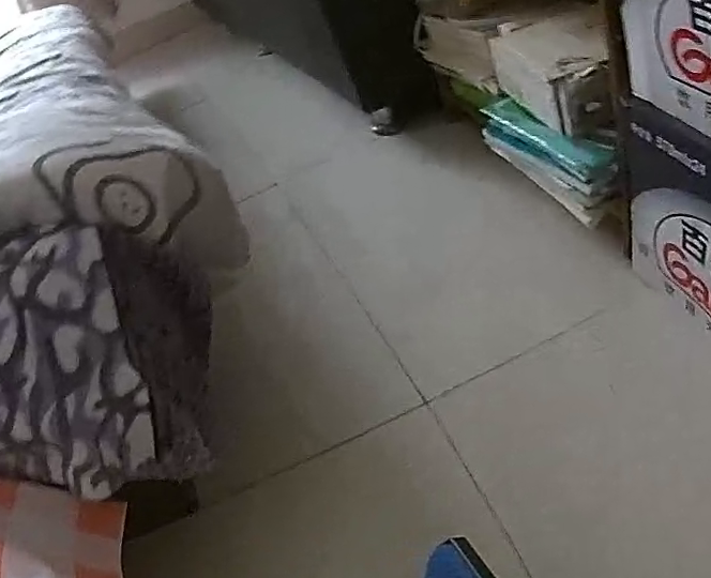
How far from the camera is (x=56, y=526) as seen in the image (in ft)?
1.55

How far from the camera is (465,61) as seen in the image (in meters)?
0.98

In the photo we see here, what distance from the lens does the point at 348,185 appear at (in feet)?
3.68

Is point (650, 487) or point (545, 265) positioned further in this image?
point (545, 265)

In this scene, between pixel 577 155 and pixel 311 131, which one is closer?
pixel 577 155

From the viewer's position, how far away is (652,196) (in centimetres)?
67.9

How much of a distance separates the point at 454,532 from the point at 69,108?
580 mm

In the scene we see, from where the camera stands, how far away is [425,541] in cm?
60.2

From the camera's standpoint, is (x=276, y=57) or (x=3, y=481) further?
(x=276, y=57)

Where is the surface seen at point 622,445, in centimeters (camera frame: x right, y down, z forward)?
(28.0, 14.6, 62.4)

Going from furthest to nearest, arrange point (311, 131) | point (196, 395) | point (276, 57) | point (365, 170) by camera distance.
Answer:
1. point (276, 57)
2. point (311, 131)
3. point (365, 170)
4. point (196, 395)

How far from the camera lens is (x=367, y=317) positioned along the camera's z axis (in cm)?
86.5

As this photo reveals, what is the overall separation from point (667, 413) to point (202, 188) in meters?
0.52

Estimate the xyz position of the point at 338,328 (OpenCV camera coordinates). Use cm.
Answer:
(-2.2, 5.1, 86.3)

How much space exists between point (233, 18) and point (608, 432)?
1592 millimetres

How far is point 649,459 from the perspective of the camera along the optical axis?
1.980ft

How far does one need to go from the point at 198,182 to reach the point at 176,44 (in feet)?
6.06

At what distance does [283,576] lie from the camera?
604mm

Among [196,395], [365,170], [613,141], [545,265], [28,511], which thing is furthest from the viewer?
[365,170]

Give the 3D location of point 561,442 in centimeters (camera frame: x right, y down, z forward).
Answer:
(21.8, 14.8, 64.7)

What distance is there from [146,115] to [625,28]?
1.734ft

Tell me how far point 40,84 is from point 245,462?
0.56 meters

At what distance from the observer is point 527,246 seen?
34.93 inches
